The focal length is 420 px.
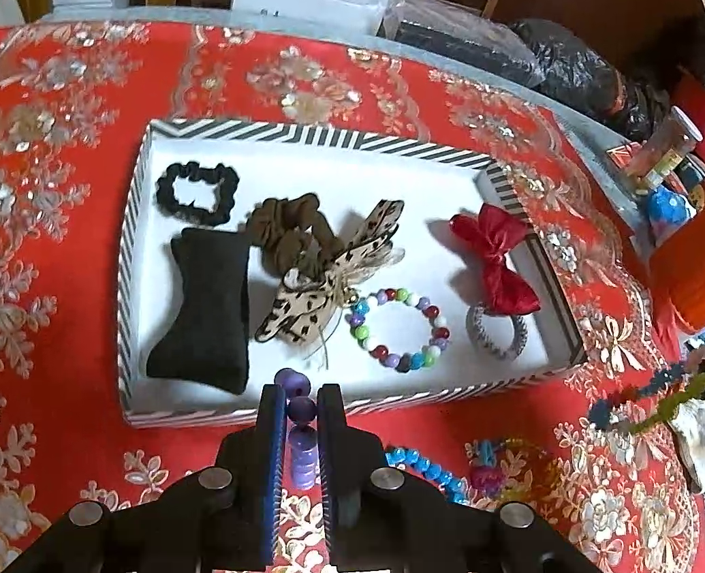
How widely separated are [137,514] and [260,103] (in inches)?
15.90

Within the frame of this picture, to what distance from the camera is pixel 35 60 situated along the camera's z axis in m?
0.337

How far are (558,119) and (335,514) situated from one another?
77.8 centimetres

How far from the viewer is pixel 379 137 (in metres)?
0.353

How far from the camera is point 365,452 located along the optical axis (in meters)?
0.089

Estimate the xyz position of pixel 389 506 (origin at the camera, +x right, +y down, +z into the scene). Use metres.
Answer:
(0.008, 0.042, 0.073)

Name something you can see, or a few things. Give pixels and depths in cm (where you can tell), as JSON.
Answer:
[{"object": "leopard bow", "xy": [338, 275], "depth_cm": 28.1}, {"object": "striped-rim white tray", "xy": [317, 135], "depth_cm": 33.7}, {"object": "brown scrunchie", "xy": [287, 231], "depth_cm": 28.0}, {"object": "multicoloured bead bracelet", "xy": [399, 330]}, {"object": "blue bead string", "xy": [423, 466]}, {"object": "purple bead bracelet", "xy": [302, 445]}]

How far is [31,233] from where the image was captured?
23.9 centimetres

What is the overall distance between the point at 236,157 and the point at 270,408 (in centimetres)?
27.5

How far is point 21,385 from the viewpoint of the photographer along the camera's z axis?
188 mm

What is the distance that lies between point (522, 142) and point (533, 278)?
0.882ft

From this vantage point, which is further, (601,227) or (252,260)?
(601,227)

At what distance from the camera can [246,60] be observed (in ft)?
1.416

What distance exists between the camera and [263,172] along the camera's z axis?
0.332 m

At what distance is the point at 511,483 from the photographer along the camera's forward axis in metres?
0.261

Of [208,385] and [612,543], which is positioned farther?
[612,543]

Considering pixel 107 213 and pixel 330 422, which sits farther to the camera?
pixel 107 213

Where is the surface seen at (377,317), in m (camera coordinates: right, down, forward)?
(0.018, 0.021, 0.294)
